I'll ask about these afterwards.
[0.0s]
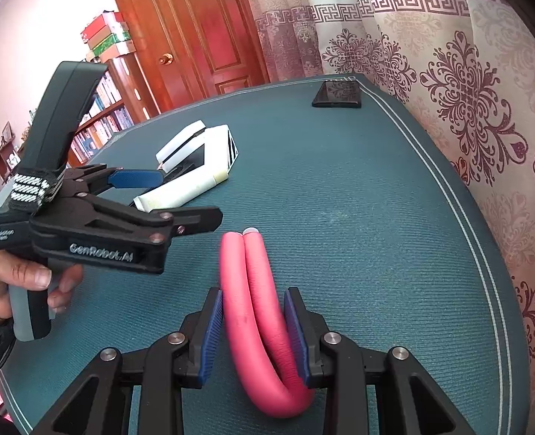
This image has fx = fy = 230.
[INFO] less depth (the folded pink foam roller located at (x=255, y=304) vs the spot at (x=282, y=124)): the folded pink foam roller located at (x=255, y=304)
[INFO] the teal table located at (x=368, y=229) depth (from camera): 154 mm
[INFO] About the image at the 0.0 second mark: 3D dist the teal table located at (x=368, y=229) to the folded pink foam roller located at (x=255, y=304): 96 mm
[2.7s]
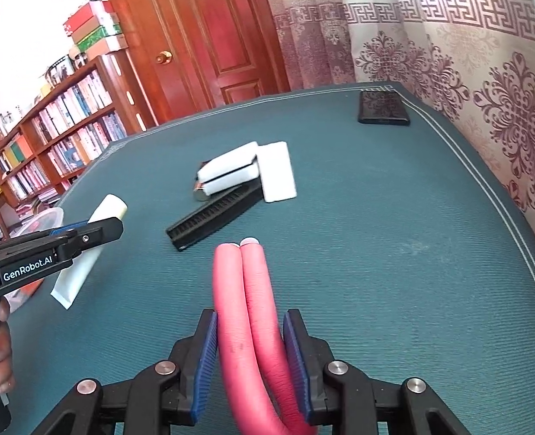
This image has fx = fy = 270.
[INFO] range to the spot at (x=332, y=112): 408 mm
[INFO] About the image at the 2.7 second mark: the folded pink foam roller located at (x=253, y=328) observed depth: 111 mm
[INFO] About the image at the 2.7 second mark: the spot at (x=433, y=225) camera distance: 189 mm
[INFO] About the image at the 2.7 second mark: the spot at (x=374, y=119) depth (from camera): 341 mm
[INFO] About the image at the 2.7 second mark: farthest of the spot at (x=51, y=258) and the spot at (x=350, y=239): the spot at (x=350, y=239)
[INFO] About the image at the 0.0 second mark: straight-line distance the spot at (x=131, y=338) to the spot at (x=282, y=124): 303 mm
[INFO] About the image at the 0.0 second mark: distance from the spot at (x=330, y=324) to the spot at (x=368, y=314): 23 mm
